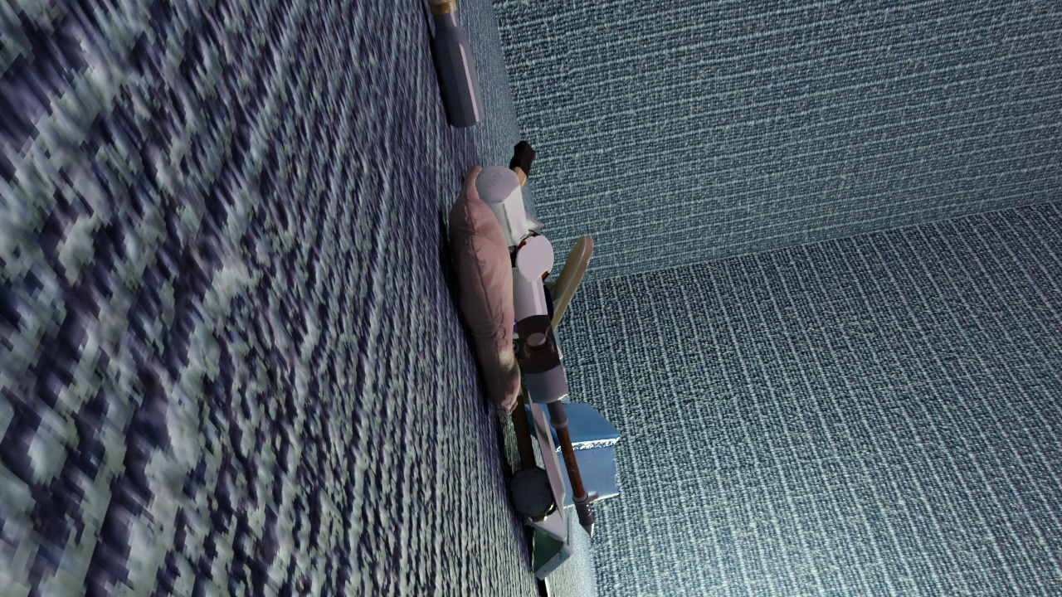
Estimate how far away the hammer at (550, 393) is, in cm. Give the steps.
Opposite edges: (536, 314), (588, 532)
Physical size parallel to the image plane ≈ 28.6 cm
Size in the image = √((588 − 536)² + (532 − 314)²) = 224 px
Focal length ≈ 760 px
Depth = focal length × physical size ÷ size in the image = 760 × 28.6 ÷ 224 = 97.0 cm
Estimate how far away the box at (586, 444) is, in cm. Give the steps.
Opposite edges: (570, 402), (570, 506)
Physical size parallel to the image plane ≈ 16.5 cm
Size in the image = 506 − 402 = 104 px
Depth = focal length × physical size ÷ size in the image = 760 × 16.5 ÷ 104 = 120.6 cm
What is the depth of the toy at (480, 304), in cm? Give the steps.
Opposite edges: (467, 171), (505, 414)
Physical size parallel to the image plane ≈ 28.2 cm
Size in the image = √((505 − 467)² + (414 − 171)²) = 246 px
Depth = focal length × physical size ÷ size in the image = 760 × 28.2 ÷ 246 = 87.1 cm
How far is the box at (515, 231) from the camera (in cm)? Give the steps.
Opposite edges: (485, 167), (541, 279)
Physical size parallel to the image plane ≈ 17.8 cm
Size in the image = √((541 − 485)² + (279 − 167)²) = 125 px
Depth = focal length × physical size ÷ size in the image = 760 × 17.8 ÷ 125 = 108.2 cm
